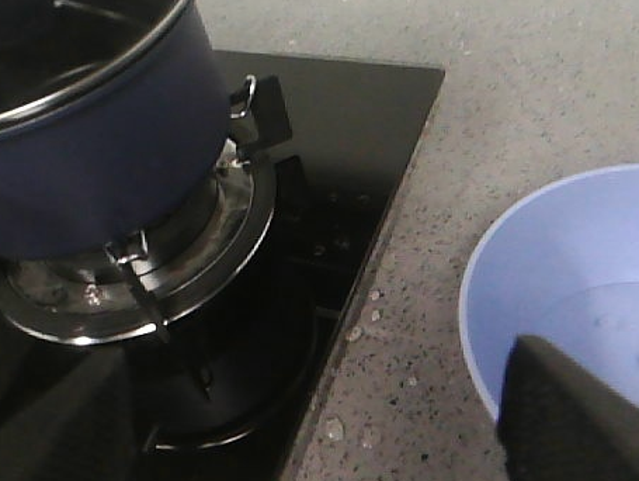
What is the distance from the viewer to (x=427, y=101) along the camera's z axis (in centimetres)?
43.6

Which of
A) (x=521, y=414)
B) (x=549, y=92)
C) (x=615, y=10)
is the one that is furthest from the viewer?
(x=615, y=10)

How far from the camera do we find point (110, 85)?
26.3cm

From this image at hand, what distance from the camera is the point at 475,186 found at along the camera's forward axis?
38.8 cm

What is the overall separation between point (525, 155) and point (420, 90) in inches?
3.42

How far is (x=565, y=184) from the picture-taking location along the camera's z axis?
0.287 m

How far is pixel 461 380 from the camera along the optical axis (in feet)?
1.041

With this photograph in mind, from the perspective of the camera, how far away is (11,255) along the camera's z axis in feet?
1.040

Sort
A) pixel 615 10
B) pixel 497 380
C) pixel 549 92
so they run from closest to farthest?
pixel 497 380, pixel 549 92, pixel 615 10

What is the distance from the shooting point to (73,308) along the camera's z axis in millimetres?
370

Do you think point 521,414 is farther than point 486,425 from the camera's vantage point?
No

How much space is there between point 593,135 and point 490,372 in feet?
0.646

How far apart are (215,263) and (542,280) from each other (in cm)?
16.8

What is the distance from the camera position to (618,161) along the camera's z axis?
0.380 m

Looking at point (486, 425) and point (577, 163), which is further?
point (577, 163)

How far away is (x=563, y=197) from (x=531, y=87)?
0.543 feet

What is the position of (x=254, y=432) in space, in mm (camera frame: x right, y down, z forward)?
(-29, 86, 316)

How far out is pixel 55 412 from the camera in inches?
3.56

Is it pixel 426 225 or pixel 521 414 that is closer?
pixel 521 414

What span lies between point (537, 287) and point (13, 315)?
0.270 m

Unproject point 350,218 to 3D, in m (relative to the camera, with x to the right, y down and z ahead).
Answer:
(0.017, -0.012, 0.385)

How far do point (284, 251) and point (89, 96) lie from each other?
0.492ft

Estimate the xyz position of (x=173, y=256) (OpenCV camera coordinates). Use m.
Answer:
(-0.079, 0.009, 0.374)
